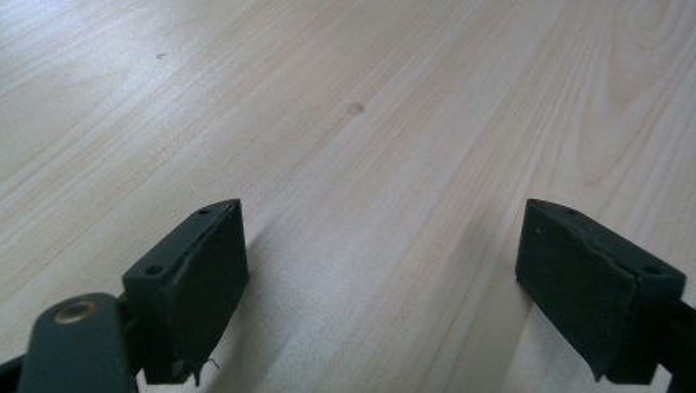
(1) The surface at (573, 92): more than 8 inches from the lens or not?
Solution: No.
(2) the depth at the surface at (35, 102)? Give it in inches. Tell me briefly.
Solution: 5.4 inches or so.
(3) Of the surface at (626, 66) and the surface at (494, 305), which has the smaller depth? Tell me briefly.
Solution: That's the surface at (494, 305).
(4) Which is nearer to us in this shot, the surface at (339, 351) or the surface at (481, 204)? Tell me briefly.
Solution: The surface at (339, 351) is nearer.
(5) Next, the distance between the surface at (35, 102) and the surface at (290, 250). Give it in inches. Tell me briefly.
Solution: It's about 4.7 inches.
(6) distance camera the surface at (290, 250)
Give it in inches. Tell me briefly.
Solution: Approximately 4.3 inches.
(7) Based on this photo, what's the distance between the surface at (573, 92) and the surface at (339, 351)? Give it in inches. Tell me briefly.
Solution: Roughly 5.1 inches.
